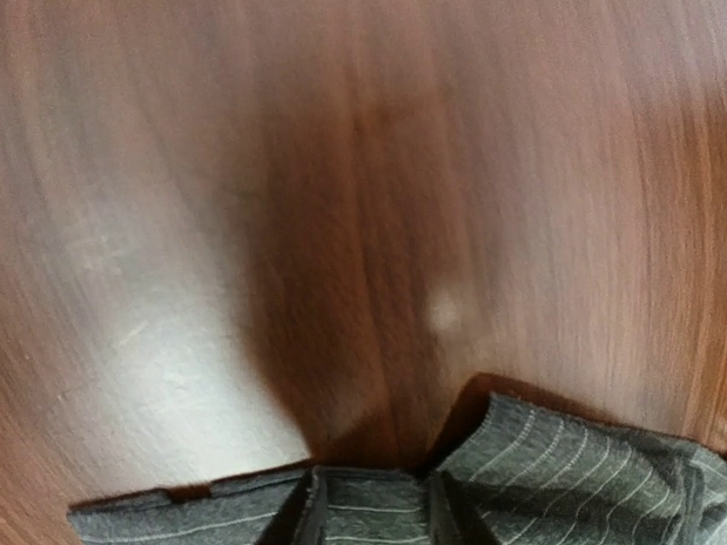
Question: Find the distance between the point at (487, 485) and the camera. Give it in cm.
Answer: It's about 9.9 centimetres away.

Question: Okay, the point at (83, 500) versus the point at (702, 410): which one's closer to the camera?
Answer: I'd say the point at (83, 500).

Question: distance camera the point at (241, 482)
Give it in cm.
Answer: Roughly 9.3 centimetres from the viewpoint.

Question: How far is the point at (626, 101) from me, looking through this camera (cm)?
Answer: The point at (626, 101) sits about 7.9 centimetres away.

